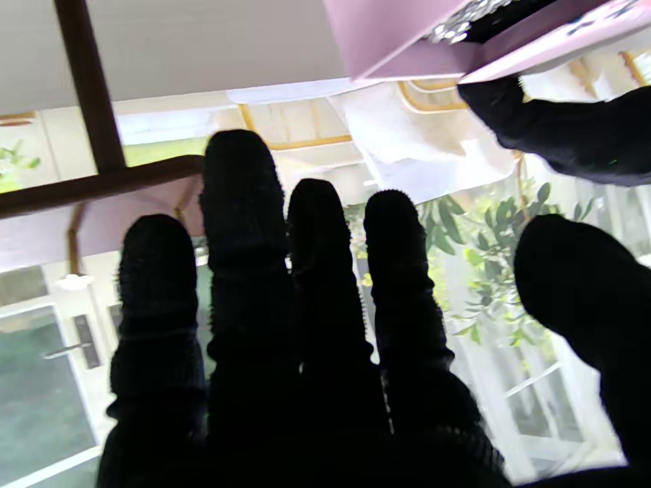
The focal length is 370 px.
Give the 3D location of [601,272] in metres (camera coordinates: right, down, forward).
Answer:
(0.047, 0.005, 0.063)

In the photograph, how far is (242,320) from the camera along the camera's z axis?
0.074 metres

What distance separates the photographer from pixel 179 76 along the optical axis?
1.331 ft

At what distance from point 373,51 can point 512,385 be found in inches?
34.44

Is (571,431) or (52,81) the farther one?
(571,431)

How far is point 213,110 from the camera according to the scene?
21.18 inches

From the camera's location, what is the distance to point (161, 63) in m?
0.374

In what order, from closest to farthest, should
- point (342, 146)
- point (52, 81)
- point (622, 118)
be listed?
point (622, 118)
point (52, 81)
point (342, 146)

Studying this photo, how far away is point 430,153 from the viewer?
71.1 cm

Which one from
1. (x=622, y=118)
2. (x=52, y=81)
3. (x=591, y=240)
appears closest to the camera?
(x=591, y=240)

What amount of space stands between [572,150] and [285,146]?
527 millimetres

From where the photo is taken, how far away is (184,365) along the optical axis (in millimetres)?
87

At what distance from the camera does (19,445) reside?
0.432 metres

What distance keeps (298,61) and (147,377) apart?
0.440 metres

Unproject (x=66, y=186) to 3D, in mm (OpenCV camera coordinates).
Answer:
(-117, -26, 164)

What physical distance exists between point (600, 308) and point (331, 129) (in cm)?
64.9

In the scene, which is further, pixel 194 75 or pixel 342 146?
pixel 342 146

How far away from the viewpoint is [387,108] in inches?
26.67

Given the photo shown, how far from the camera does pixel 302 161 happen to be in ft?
2.142

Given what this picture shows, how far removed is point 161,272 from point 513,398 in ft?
2.975

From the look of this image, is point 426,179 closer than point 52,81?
No

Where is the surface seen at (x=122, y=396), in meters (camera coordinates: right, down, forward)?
(-0.047, 0.036, 0.086)

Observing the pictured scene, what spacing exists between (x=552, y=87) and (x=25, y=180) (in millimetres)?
924
